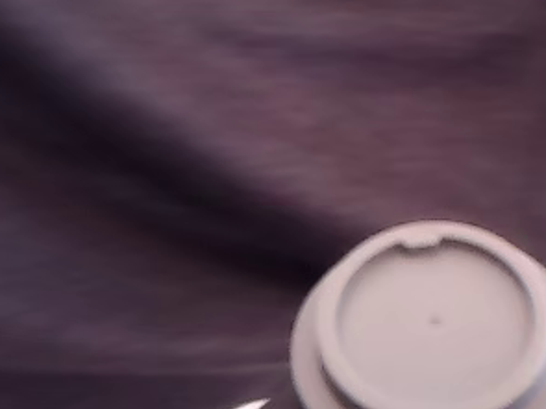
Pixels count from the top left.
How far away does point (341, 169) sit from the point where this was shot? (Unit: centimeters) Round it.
Approx. 35 cm.
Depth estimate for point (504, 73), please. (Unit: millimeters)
Approx. 351 mm.
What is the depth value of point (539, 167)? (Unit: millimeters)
Approx. 367 mm.
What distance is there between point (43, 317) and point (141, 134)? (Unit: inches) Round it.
Approx. 3 in.
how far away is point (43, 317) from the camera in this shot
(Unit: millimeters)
Approx. 324 mm.
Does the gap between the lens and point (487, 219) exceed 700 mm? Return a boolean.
False
